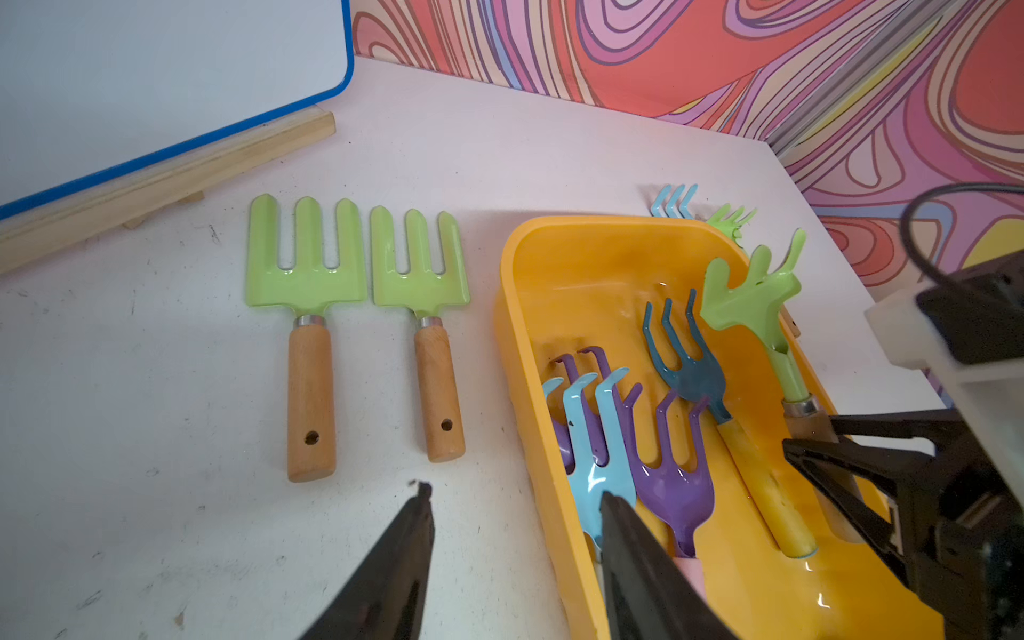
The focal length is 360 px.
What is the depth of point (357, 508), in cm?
19.8
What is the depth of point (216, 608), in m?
0.163
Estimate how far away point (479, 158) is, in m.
0.358
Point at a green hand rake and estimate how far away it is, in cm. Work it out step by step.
Location: (307, 287)
Opposite edges: (296, 481), (311, 197)
Size in pixels = sqrt((311 - 296)^2 + (481 - 197)^2) = 284 px
Real size ≈ 18.4 cm
Depth = focal length * real size / size in pixels = 360 * 18.4 / 284 = 23.3 cm
